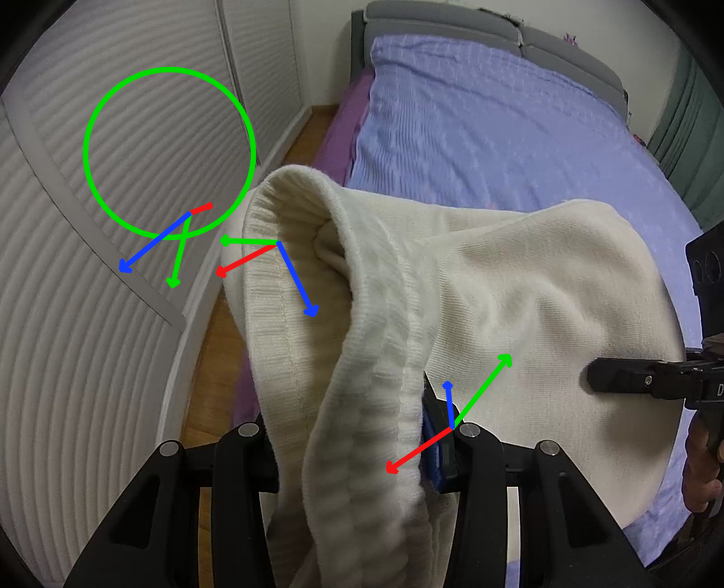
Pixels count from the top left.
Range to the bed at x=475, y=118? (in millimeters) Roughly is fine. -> Looks like 532 millimetres.
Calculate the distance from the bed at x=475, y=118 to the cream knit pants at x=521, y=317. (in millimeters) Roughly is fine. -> About 660 millimetres, straight-line.
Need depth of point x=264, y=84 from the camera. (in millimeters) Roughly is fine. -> I'd say 1025 millimetres.
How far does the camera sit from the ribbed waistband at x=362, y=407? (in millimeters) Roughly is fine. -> Its depth is about 68 millimetres.
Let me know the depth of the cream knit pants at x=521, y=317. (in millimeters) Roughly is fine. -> About 127 millimetres.
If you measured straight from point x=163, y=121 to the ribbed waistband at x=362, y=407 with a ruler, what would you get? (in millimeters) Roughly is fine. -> I'd say 937 millimetres.
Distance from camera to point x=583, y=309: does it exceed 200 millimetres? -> no
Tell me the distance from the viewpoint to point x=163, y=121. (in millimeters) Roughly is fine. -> Roughly 528 millimetres from the viewpoint.
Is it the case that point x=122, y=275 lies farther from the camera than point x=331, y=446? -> yes
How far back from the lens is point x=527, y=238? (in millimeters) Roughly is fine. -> Point x=527, y=238 sits about 146 millimetres away.
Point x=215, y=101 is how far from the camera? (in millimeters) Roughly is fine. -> The depth is 733 millimetres.
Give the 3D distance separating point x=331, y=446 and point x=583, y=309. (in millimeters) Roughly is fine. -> Approximately 163 millimetres.
